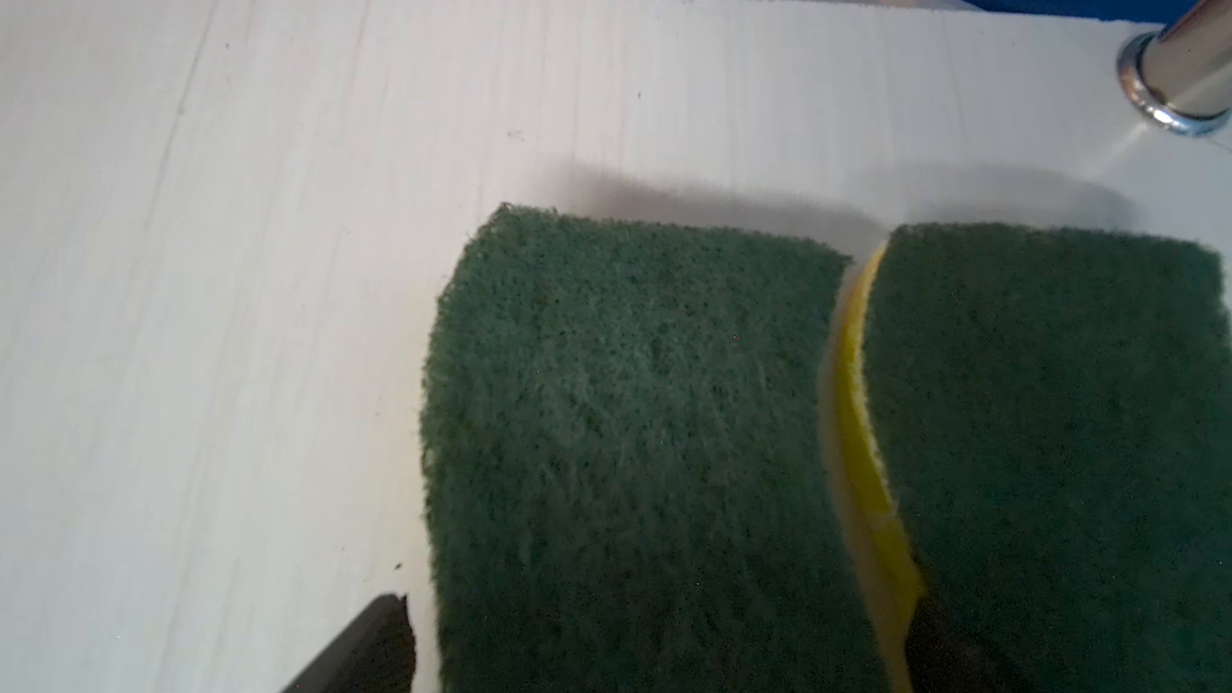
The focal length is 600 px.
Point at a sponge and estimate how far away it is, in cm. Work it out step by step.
Location: (663, 688)
Opposite edges: (428, 523), (835, 519)
Span in pixels = √((835 - 428)² + (523 - 519)²) = 407 px
True span ≈ 6.3 cm
Distance from the camera = focal length × true span / span in pixels = 600 × 6.3 / 407 = 9.3 cm
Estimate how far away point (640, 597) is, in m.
0.09
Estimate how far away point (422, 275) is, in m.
0.13
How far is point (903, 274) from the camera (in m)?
0.11
